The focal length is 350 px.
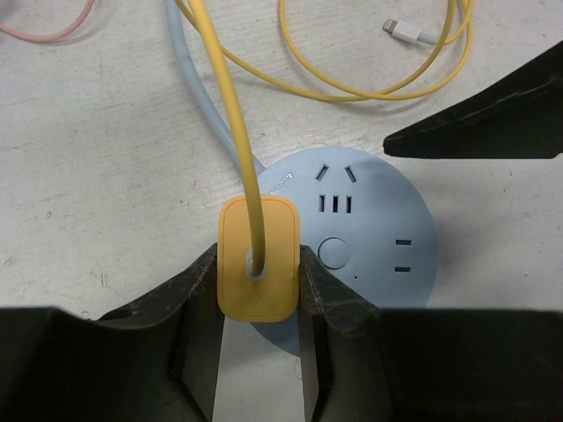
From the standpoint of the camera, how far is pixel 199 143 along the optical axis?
0.612 ft

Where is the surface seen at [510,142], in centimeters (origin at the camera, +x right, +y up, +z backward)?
(8.0, 2.4, -11.6)

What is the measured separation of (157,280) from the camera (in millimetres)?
182

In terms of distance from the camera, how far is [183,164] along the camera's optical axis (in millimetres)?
185

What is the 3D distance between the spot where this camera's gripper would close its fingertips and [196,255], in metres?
0.05

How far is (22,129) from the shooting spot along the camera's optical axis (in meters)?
0.18

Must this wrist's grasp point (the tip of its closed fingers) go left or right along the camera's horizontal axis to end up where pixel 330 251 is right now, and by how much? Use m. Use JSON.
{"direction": "right", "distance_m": 0.030}

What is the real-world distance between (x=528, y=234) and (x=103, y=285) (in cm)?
23.8

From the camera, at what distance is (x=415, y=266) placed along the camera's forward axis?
0.519 feet

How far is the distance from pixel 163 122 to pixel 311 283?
132 millimetres

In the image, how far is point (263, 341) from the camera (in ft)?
0.60

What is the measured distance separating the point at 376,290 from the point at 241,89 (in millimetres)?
126

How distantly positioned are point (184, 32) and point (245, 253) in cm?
14.0

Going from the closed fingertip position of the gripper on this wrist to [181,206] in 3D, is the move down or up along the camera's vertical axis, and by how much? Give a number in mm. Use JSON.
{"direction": "up", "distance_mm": 21}

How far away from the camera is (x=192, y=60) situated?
18.9cm

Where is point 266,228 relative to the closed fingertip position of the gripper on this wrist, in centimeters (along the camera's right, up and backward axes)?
(0.3, 1.2, 3.3)

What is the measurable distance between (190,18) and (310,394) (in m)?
0.19

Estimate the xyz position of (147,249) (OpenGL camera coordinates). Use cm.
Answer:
(-6.7, -1.8, -18.2)

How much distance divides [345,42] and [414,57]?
0.04 meters

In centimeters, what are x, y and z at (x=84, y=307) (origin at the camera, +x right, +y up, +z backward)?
(-10.0, -4.9, -17.9)

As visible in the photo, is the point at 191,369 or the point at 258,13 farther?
the point at 258,13

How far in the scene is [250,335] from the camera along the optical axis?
0.18 m

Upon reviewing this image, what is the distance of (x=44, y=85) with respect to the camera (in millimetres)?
182

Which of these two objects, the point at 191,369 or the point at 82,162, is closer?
the point at 191,369
